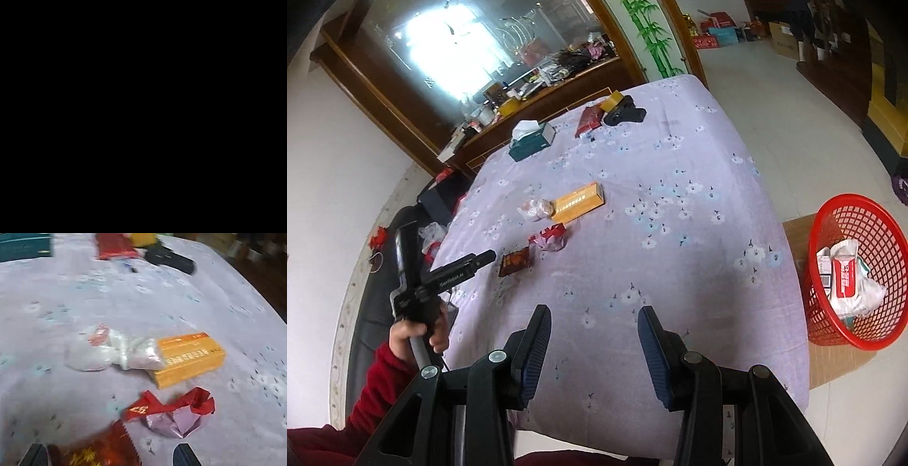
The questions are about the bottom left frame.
What is the depth value of the orange box @ (x=189, y=358) in centimetres? -> 26.5
Is the white plastic bag @ (x=109, y=352) more distant from the camera than 11 centimetres? -> Yes.
Camera distance of the dark red snack packet @ (x=93, y=464) in centimetres? -> 15.5
From where this photo was taken, how far away is the teal tissue box @ (x=17, y=244) in centimetres? -> 38.0
Could you figure out which of the point at (x=182, y=450) and the point at (x=190, y=350) is farther away? -> point at (x=190, y=350)
